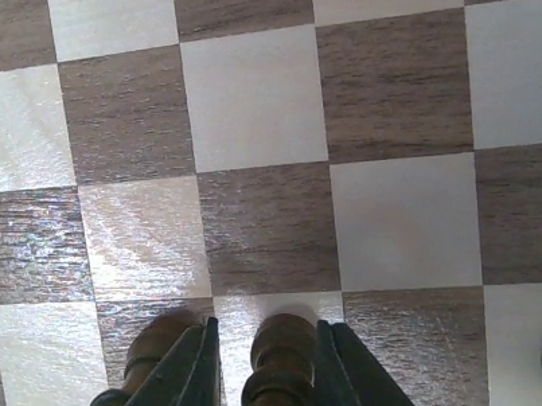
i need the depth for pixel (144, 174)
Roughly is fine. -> That's 12 centimetres.
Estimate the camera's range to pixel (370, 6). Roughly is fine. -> 11 centimetres or so.
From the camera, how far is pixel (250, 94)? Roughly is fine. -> Approximately 12 centimetres.
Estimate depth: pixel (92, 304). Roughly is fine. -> It's roughly 13 centimetres from the lens.
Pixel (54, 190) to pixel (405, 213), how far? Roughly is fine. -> approx 8 centimetres
